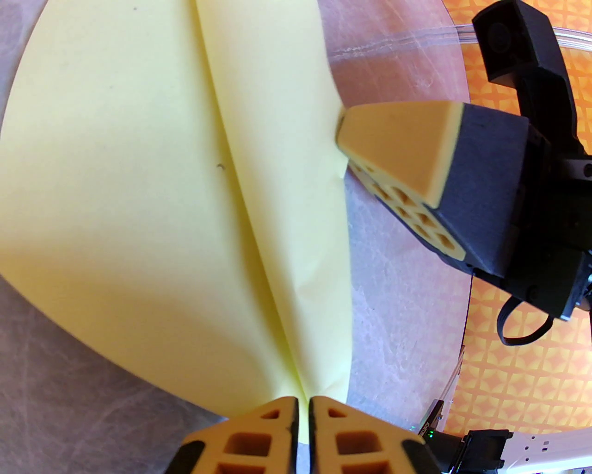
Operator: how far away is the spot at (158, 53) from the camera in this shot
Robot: Somewhere near 6.1 centimeters.
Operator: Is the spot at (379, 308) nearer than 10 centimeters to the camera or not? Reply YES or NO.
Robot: NO
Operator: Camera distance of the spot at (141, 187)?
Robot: The camera is 6.5 centimeters from the spot at (141, 187).
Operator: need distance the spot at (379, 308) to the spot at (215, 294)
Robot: Looks like 11.7 centimeters.
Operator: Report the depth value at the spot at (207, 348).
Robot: Roughly 8.3 centimeters.
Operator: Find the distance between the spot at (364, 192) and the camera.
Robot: 14.6 centimeters, roughly.
